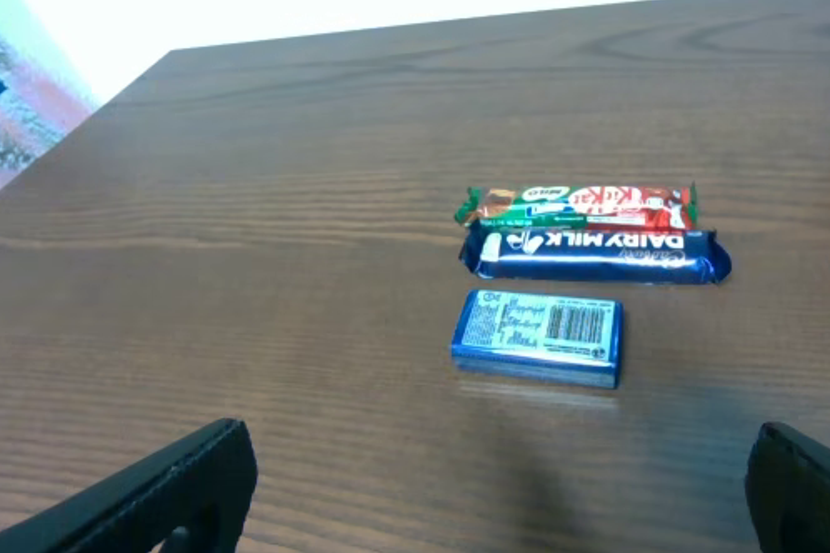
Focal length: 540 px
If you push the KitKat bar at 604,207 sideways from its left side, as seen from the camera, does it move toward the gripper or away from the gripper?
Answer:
away from the gripper
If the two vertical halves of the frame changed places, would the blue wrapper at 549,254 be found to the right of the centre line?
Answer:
no
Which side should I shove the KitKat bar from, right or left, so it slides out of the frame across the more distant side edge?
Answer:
right
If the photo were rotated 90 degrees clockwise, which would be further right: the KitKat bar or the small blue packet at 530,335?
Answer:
the KitKat bar
